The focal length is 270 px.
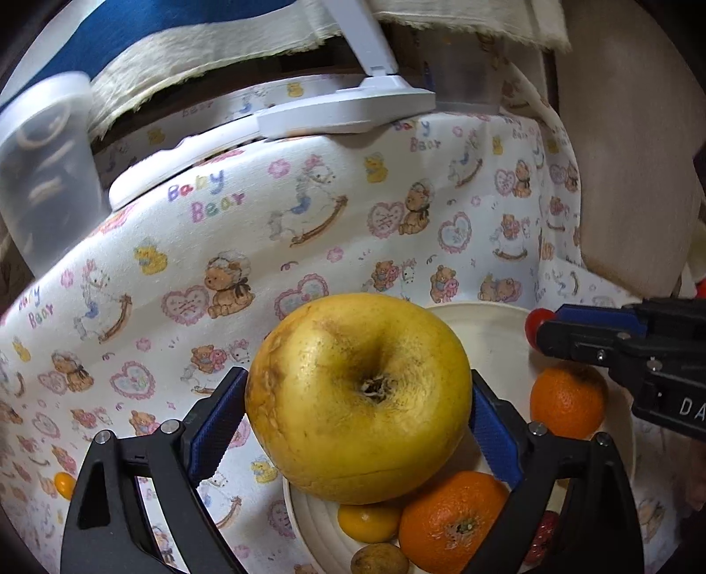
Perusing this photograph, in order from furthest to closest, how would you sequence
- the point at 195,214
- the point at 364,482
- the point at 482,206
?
the point at 482,206, the point at 195,214, the point at 364,482

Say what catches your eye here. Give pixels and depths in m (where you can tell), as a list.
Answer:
- cream plate [490, 326]: 0.171 m
- brownish fruit [379, 561]
- large yellow apple [357, 424]: 0.073 m
- small yellow fruit [368, 523]: 0.084 m
- small orange fruit [63, 485]

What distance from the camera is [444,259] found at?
209 millimetres

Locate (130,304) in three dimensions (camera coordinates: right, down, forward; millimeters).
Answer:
(-118, 5, 109)

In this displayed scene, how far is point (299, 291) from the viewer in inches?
6.44

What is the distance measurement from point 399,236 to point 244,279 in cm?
10.6

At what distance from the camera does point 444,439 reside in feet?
0.25

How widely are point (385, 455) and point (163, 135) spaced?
26.6cm

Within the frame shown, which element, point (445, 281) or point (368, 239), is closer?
point (368, 239)

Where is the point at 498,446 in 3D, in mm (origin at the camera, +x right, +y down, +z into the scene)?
(48, 49, 68)

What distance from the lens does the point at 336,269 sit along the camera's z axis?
169 millimetres

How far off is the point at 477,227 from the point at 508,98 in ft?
0.63

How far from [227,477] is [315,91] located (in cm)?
31.4

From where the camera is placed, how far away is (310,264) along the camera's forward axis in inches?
6.28

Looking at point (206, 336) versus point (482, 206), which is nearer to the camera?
point (206, 336)

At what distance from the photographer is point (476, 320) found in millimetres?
174

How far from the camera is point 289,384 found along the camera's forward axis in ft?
0.26

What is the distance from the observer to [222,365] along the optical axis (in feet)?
0.52
